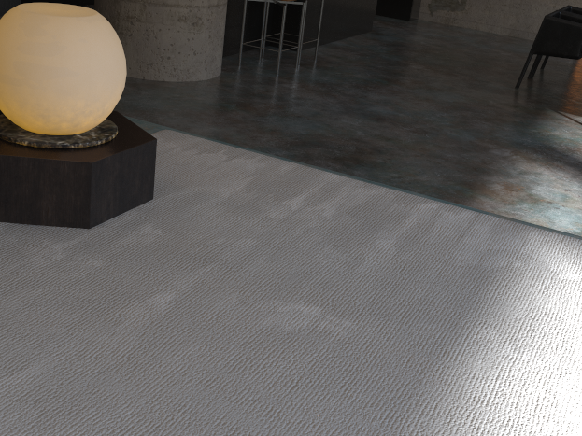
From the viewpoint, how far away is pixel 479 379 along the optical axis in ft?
7.02

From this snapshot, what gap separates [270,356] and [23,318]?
2.11ft

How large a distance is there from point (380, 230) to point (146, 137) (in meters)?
0.90

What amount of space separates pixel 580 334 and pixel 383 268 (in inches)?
25.2

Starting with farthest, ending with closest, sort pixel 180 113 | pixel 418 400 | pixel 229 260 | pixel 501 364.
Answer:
pixel 180 113 > pixel 229 260 > pixel 501 364 > pixel 418 400

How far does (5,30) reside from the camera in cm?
264

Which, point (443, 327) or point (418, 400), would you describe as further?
point (443, 327)

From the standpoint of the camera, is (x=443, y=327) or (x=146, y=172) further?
(x=146, y=172)

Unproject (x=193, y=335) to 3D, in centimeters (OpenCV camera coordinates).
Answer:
(-25, 31, 218)

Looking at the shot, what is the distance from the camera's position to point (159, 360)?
2.05m

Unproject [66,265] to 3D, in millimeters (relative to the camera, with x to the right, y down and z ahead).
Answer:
(-661, 140, 2470)

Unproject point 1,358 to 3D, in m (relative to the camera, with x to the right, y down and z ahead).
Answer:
(-0.69, 0.33, 1.99)

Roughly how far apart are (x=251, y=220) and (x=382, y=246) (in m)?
0.47

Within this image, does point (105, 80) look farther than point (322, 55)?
No

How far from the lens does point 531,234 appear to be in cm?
314

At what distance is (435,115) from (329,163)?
1.82 m

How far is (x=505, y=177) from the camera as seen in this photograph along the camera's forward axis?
530cm

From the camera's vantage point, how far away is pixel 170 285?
2.42 m

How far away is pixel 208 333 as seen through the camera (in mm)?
2194

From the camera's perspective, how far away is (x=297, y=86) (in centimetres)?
699

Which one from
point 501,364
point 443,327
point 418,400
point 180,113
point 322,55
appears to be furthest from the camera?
point 322,55

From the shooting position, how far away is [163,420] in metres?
1.84

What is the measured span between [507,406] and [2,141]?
5.83ft
